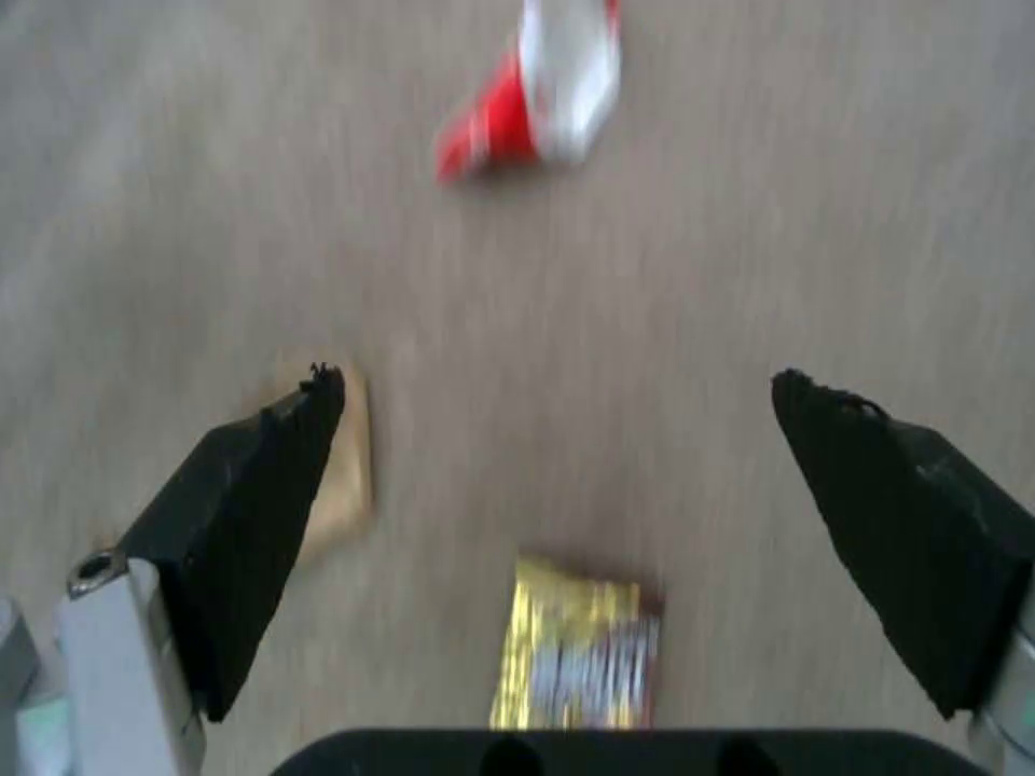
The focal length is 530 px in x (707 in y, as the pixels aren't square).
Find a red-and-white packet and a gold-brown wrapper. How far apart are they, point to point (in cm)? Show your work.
Red-and-white packet: pixel (539, 91), depth ≈ 34.8 cm
Gold-brown wrapper: pixel (578, 647), depth ≈ 25.1 cm
Difference in the image plane ≈ 24.1 cm
Depth difference = 34.8 − 25.1 = 9.7 cm
Distance = √(difference in the image plane² + depth difference²) = √(24.1² + 9.7²) = 26.0 cm
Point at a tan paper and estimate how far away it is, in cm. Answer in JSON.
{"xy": [340, 475], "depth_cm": 30.4}
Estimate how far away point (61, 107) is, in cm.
51.4
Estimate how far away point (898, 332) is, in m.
0.278
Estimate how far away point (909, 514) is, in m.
0.084
